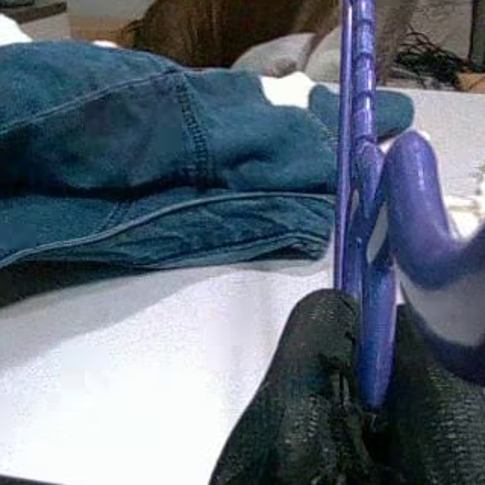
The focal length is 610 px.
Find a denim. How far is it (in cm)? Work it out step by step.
Location: (65, 150)
Opposite edges: (71, 42), (79, 259)
Size in pixels = √((79 − 71)² + (259 − 42)²) = 217 px
Physical size ≈ 12.6 cm
Depth = focal length × physical size ÷ size in pixels = 610 × 12.6 ÷ 217 = 35.4 cm
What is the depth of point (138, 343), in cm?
30.9
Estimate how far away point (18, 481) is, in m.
0.239
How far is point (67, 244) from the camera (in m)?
0.316
